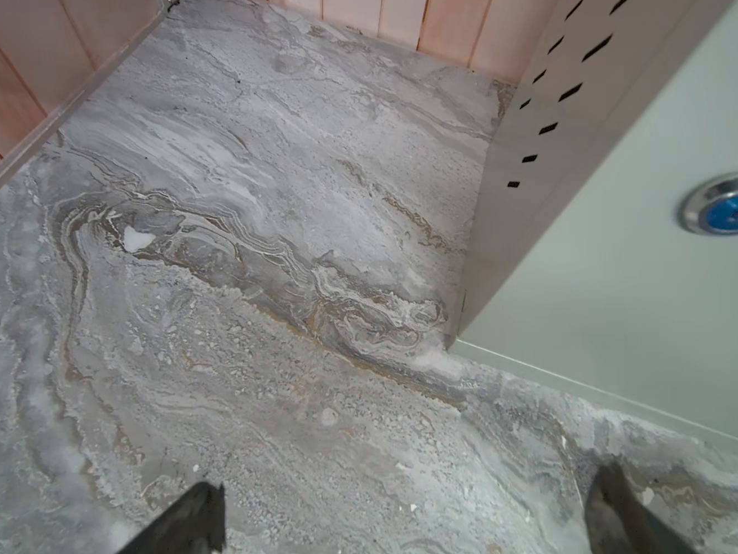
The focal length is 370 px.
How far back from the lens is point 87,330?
About 9.7 inches
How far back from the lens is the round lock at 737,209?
About 4.3 inches
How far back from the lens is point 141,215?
About 11.3 inches
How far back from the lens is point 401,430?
About 9.3 inches
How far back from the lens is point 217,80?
About 14.3 inches
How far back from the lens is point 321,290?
About 10.8 inches
